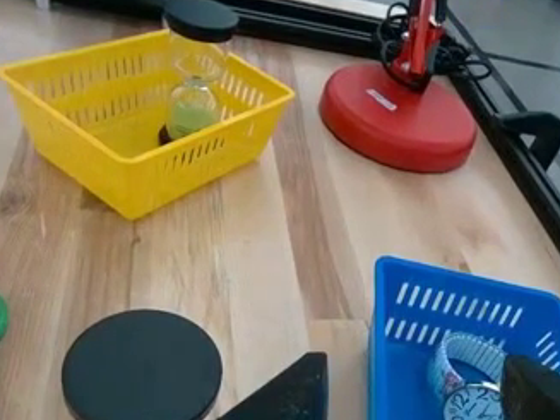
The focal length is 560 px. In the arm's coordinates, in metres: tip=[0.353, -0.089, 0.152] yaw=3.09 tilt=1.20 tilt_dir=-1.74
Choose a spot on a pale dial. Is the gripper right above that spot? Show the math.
Pale dial: pixel (475, 415)
Where the gripper would land: below the picture
Offset right in the picture ≈ 0.090 m
Offset up in the picture ≈ 0.099 m
Picture right, in the arm's axes = (cos(yaw), sin(yaw)) = (cos(3.09), sin(3.09)) = (-0.999, 0.052)
Picture up, in the arm's axes = (-sin(yaw), cos(yaw)) = (-0.052, -0.999)
Move = offset right · picture right + offset up · picture up = 0.090 · (-0.999, 0.052) + 0.099 · (-0.052, -0.999) = (-0.095, -0.094) m
Target = tip + move = (0.353, -0.089) + (-0.095, -0.094) = (0.258, -0.183) m
Length of the move = √((-0.095)² + (-0.094)²) = 0.134 m
Lined up (within 0.02 m)? 0.134 ≥ 0.02, so no
